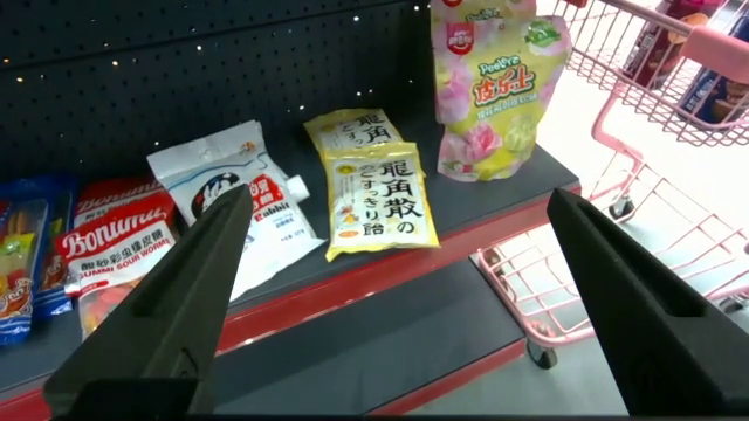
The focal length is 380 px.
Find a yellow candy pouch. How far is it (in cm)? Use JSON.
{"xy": [378, 205], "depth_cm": 47.6}
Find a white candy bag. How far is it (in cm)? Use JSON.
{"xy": [201, 167], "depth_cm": 48.4}
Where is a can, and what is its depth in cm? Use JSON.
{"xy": [723, 94], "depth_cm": 40.7}
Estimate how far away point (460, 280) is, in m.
0.892
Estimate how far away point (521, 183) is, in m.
0.545
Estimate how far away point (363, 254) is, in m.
0.452
